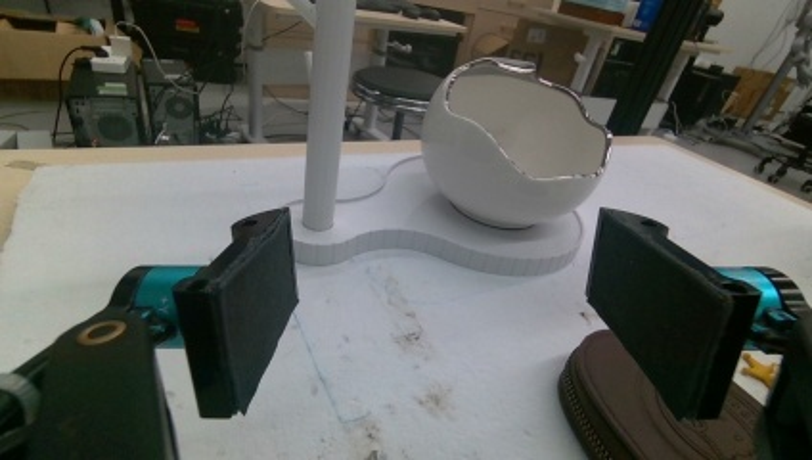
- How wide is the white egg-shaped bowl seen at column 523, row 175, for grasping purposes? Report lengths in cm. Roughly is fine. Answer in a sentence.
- To grasp the white egg-shaped bowl seen at column 523, row 175, the gripper must open about 12cm.
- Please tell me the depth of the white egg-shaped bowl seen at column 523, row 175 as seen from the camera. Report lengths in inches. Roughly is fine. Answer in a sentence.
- From the viewpoint of this photo, the white egg-shaped bowl seen at column 523, row 175 is 10in away.
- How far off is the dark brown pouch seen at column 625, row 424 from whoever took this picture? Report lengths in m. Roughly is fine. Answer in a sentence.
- The distance between the lens and the dark brown pouch seen at column 625, row 424 is 0.17m.
